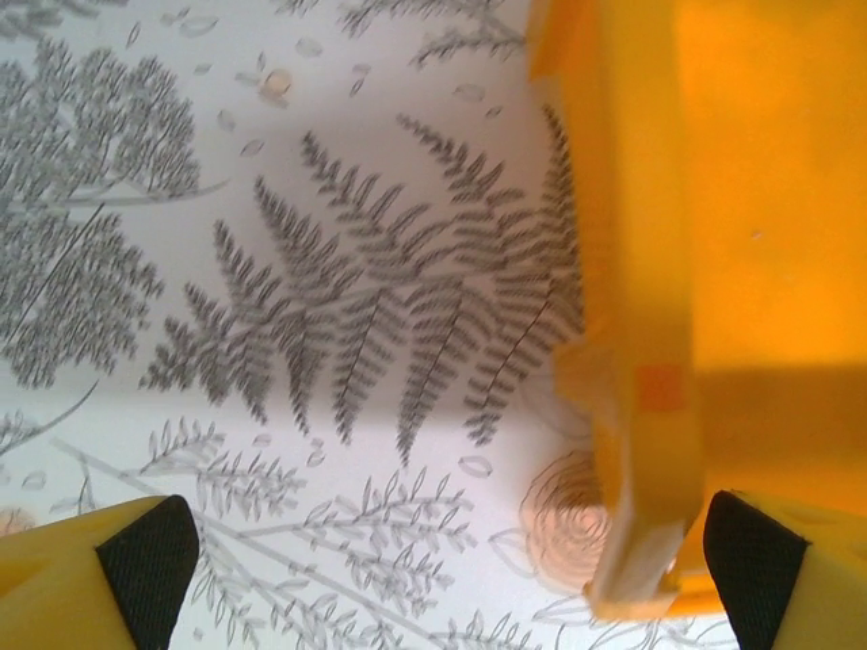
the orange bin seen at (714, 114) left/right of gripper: Right.
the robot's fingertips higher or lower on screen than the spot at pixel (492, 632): Higher.
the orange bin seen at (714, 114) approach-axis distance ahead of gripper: 0.093 m.
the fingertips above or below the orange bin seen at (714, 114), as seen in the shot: Below.
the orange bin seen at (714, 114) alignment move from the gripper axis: Right: 0.077 m; up: 0.061 m.
